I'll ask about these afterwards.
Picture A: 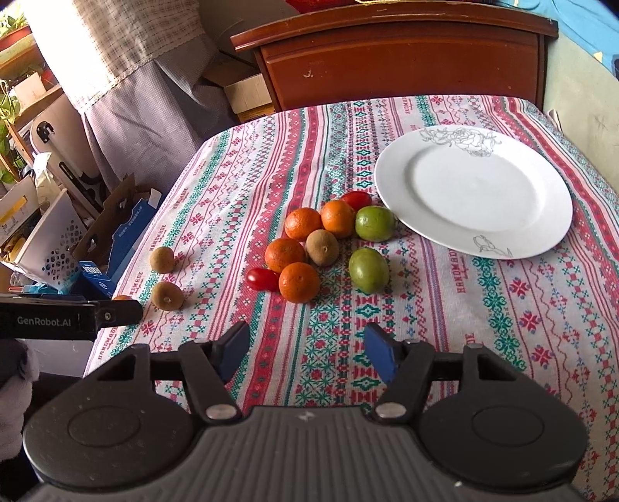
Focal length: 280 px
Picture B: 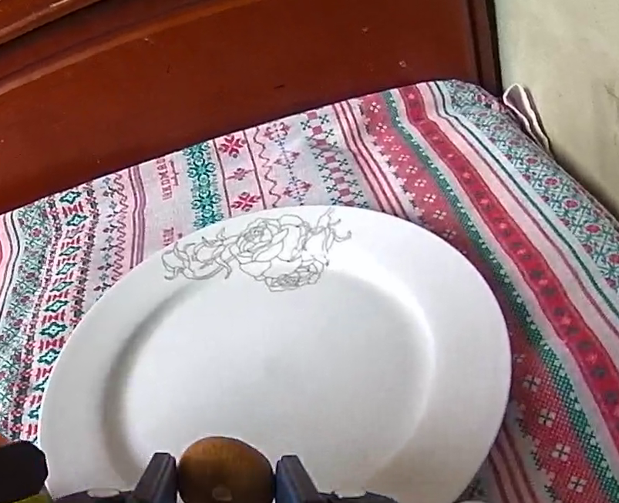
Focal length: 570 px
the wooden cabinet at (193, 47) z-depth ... 36 centimetres
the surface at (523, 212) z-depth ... 28 centimetres
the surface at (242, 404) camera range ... 23 centimetres
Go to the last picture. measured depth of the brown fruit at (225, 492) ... 13 centimetres
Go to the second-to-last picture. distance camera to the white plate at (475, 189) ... 23 centimetres
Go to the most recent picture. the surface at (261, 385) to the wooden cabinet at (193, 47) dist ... 23 centimetres
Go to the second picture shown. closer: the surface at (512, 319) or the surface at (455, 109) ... the surface at (512, 319)
